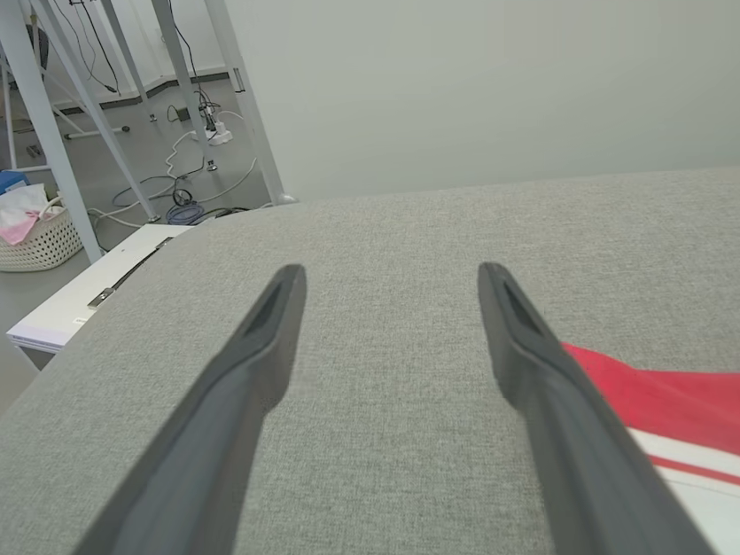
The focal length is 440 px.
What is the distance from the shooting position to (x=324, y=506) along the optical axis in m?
0.21

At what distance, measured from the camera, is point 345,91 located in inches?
24.21

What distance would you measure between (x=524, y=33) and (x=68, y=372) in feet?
1.99

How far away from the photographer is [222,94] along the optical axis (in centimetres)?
243.0

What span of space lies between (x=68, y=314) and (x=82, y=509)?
60.8 centimetres

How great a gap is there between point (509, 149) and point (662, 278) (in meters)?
0.41

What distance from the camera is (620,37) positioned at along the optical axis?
0.51 meters

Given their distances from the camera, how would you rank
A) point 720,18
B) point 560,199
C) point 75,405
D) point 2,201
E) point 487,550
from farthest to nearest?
point 2,201 → point 720,18 → point 560,199 → point 75,405 → point 487,550

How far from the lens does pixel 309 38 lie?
573 mm

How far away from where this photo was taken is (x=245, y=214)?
0.49 m

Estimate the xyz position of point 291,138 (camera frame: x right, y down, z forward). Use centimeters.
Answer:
(-12.6, -22.4, 68.0)

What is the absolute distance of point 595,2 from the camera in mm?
492

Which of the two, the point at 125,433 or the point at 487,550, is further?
the point at 125,433

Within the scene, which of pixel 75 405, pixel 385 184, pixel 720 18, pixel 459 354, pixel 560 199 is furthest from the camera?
pixel 385 184

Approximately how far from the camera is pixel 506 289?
0.10 meters

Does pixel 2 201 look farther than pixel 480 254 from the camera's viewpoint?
Yes

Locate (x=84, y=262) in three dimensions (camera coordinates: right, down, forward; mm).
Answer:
(-807, -43, 1211)

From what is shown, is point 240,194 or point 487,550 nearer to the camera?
point 487,550

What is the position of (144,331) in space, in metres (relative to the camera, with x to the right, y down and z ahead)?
(-0.176, 0.041, 0.338)

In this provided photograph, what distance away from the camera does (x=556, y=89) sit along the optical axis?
1.854 ft

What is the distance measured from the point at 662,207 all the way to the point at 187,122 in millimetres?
2375

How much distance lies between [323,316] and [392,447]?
10.9cm

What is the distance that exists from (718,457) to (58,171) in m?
1.19
